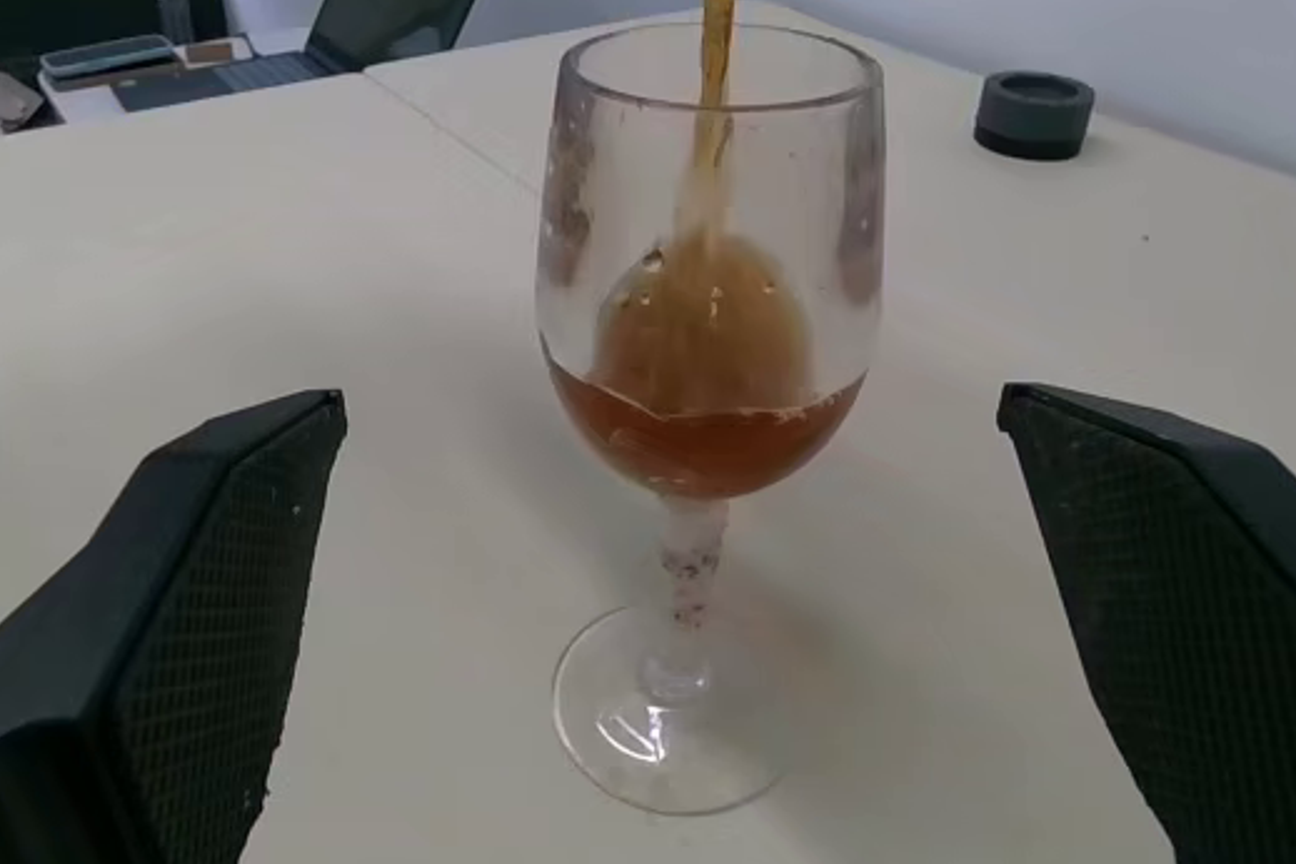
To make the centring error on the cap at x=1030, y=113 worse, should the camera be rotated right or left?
Left.

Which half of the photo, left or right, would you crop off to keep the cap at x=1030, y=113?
Left.

